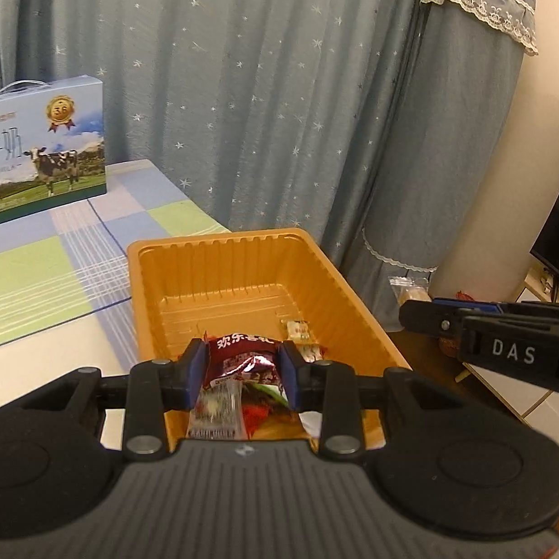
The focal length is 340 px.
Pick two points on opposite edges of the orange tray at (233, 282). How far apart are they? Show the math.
Actual span ≈ 22.3 cm
Edge pixels: (131, 288), (363, 304)
Apparent span = √((363 − 131)² + (304 − 288)²) = 233 px
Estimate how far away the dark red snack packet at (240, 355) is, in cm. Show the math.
Actual span ≈ 2.1 cm
Edge pixels: (240, 333), (242, 379)
Apparent span = √((242 − 240)² + (379 − 333)²) = 46 px
Depth = focal length × actual span / apparent span = 340 × 2.1 / 46 = 15.5 cm
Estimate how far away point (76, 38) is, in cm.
50.1
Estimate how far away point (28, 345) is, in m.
0.296
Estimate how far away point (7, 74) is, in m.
0.437
